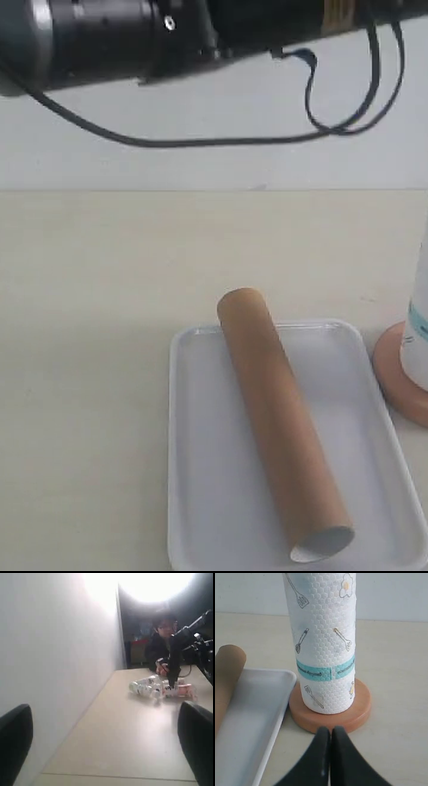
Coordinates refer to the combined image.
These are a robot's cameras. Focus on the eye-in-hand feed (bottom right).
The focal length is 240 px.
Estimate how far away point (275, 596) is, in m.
0.667
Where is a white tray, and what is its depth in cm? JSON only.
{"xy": [256, 729], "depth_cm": 34.5}
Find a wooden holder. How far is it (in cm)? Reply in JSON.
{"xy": [329, 717], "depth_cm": 33.5}
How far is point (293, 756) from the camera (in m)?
0.308
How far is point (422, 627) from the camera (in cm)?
61.5
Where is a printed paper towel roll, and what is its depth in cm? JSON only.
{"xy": [324, 640], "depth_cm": 25.2}
